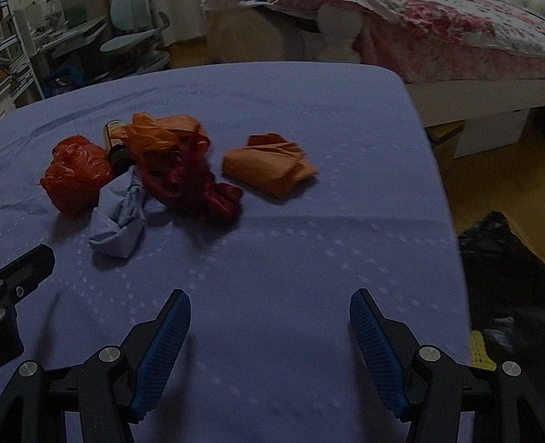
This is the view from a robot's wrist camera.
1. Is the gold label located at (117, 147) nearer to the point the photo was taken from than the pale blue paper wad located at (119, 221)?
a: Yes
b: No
b
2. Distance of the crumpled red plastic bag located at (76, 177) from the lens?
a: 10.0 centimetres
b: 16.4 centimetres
b
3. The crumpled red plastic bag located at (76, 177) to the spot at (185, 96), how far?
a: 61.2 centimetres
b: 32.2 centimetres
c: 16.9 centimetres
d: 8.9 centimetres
c
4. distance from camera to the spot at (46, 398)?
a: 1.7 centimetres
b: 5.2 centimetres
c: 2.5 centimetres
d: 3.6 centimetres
b
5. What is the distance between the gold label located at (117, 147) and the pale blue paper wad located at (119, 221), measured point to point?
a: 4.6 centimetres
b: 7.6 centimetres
b
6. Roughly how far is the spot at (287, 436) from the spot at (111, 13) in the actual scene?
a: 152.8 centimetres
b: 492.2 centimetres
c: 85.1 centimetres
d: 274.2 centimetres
d
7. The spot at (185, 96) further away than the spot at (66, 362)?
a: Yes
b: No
a
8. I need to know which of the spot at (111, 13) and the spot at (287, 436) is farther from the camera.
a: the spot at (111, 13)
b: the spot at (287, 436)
a
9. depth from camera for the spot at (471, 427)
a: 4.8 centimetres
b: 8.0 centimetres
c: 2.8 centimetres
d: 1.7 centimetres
b
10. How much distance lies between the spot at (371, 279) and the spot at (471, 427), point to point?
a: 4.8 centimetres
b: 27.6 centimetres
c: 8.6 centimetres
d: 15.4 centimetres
c
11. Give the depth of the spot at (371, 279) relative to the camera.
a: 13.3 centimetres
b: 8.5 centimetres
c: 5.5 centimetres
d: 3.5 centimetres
a
